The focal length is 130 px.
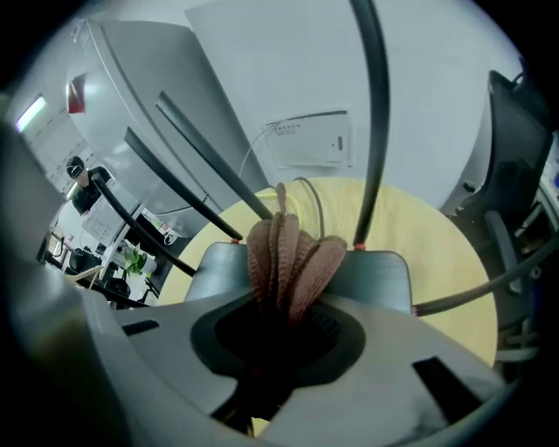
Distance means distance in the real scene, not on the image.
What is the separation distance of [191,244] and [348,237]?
33.3cm

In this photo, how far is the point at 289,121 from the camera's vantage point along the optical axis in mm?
398

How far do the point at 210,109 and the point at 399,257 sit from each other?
2.613 feet

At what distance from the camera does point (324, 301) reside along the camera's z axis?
0.074 meters

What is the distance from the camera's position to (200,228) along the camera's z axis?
1.927 ft

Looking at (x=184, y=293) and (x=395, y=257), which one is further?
(x=184, y=293)

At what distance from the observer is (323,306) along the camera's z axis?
0.070 metres

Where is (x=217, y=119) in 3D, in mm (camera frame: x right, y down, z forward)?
(-308, -492, 505)

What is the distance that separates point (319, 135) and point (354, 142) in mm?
124

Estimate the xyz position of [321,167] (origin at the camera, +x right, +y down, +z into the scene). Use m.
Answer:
(0.169, -0.218, 0.500)

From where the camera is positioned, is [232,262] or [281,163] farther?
[281,163]

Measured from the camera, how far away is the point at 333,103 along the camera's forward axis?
0.999 feet

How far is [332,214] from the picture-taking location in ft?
0.698

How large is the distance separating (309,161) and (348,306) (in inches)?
20.71

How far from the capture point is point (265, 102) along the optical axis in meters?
0.365

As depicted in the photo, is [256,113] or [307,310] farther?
[256,113]

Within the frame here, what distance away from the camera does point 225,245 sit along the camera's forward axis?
0.177 meters
